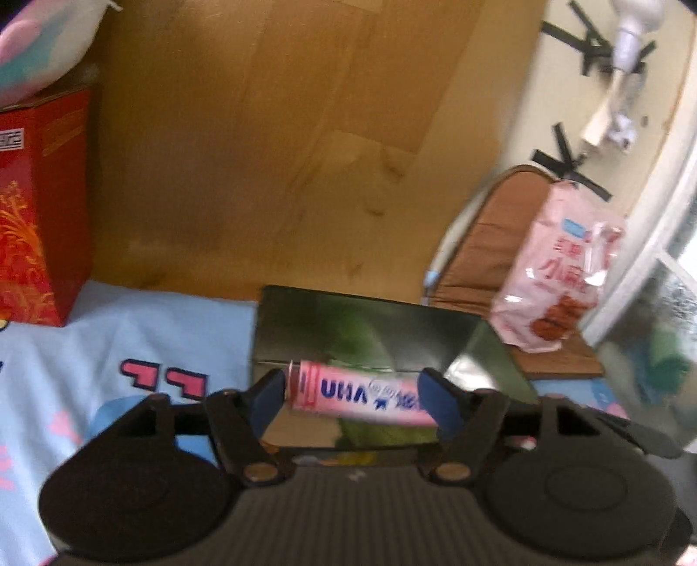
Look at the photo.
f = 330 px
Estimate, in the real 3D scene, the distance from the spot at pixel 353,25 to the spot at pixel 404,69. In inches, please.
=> 2.4
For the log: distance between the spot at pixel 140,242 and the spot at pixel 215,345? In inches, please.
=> 5.7
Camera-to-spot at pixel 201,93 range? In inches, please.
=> 8.4
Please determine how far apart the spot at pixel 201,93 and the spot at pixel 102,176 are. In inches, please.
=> 5.0
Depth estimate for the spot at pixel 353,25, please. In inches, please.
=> 7.8
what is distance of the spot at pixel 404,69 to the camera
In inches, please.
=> 9.2
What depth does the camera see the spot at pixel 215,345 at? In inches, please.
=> 10.3
